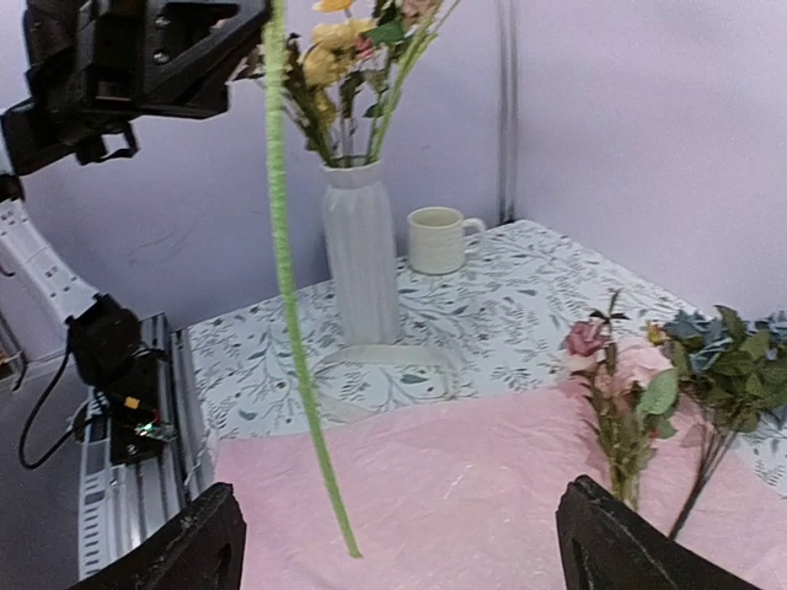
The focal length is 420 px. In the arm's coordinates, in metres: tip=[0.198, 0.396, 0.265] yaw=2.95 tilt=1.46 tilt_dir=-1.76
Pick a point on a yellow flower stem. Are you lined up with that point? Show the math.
Yellow flower stem: at (274, 30)
Spot straight below the gripper: below the image
Offset right in the image ~ -0.044 m
Offset up in the image ~ 0.144 m
Image right, in the arm's axes = (cos(yaw), sin(yaw)) = (cos(2.95), sin(2.95)) = (-0.982, 0.190)
Image up, in the arm's axes = (-sin(yaw), cos(yaw)) = (-0.190, -0.982)
Move = offset right * image right + offset up * image up = -0.044 * (-0.982, 0.190) + 0.144 * (-0.190, -0.982) = (0.016, -0.150) m
Target = tip + move = (0.198, 0.396) + (0.016, -0.150) = (0.214, 0.246) m
Distance to move = sqrt(0.016**2 + (-0.150)**2) = 0.151 m
Lined up (within 0.02 m)? 0.151 >= 0.02, so no
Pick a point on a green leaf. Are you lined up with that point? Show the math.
Green leaf: at (659, 393)
Spot straight below the gripper: below the image
Offset right in the image ~ 0.250 m
Offset up in the image ~ 0.196 m
Image right, in the arm's axes = (cos(yaw), sin(yaw)) = (cos(2.95), sin(2.95)) = (-0.982, 0.190)
Image up, in the arm's axes = (-sin(yaw), cos(yaw)) = (-0.190, -0.982)
Move = offset right * image right + offset up * image up = 0.250 * (-0.982, 0.190) + 0.196 * (-0.190, -0.982) = (-0.283, -0.145) m
Target = tip + move = (0.198, 0.396) + (-0.283, -0.145) = (-0.085, 0.251) m
Distance to move = sqrt((-0.283)**2 + (-0.145)**2) = 0.318 m
Lined up (within 0.02 m)? 0.318 >= 0.02, so no
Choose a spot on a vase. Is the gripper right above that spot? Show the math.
Vase: at (357, 205)
Spot straight below the gripper: below the image
Offset right in the image ~ -0.043 m
Offset up in the image ~ 0.370 m
Image right, in the arm's axes = (cos(yaw), sin(yaw)) = (cos(2.95), sin(2.95)) = (-0.982, 0.190)
Image up, in the arm's axes = (-sin(yaw), cos(yaw)) = (-0.190, -0.982)
Move = offset right * image right + offset up * image up = -0.043 * (-0.982, 0.190) + 0.370 * (-0.190, -0.982) = (-0.028, -0.372) m
Target = tip + move = (0.198, 0.396) + (-0.028, -0.372) = (0.170, 0.024) m
Distance to move = sqrt((-0.028)**2 + (-0.372)**2) = 0.373 m
Lined up (within 0.02 m)? 0.373 >= 0.02, so no
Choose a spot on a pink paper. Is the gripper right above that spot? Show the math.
Pink paper: at (455, 484)
Spot straight below the gripper: below the image
Offset right in the image ~ 0.033 m
Offset up in the image ~ 0.158 m
Image right, in the arm's axes = (cos(yaw), sin(yaw)) = (cos(2.95), sin(2.95)) = (-0.982, 0.190)
Image up, in the arm's axes = (-sin(yaw), cos(yaw)) = (-0.190, -0.982)
Move = offset right * image right + offset up * image up = 0.033 * (-0.982, 0.190) + 0.158 * (-0.190, -0.982) = (-0.062, -0.149) m
Target = tip + move = (0.198, 0.396) + (-0.062, -0.149) = (0.136, 0.247) m
Distance to move = sqrt((-0.062)**2 + (-0.149)**2) = 0.161 m
Lined up (within 0.02 m)? 0.161 >= 0.02, so no
